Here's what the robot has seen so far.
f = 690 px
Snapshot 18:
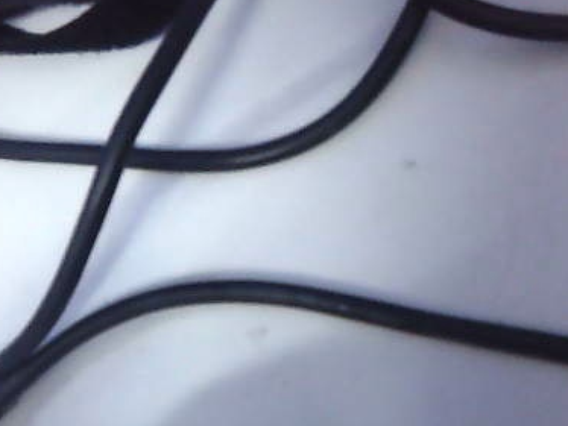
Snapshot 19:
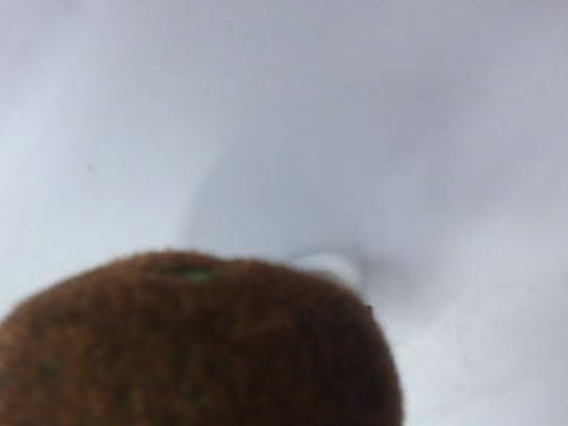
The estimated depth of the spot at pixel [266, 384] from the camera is 6.9 cm.
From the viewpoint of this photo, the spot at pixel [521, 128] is 18.3 cm away.
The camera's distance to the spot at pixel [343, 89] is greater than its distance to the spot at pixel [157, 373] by 11.8 cm.
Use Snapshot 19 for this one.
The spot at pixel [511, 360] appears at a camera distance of 19.3 cm.
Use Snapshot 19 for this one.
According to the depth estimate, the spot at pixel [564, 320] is 19.0 cm from the camera.
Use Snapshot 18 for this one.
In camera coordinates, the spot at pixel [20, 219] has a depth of 13.0 cm.
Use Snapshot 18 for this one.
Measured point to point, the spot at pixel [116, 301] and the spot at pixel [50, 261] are 1.7 cm apart.
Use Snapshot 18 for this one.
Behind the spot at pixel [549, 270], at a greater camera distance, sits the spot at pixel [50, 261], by 2.3 cm.
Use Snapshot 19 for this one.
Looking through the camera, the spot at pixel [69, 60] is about 19.2 cm away.
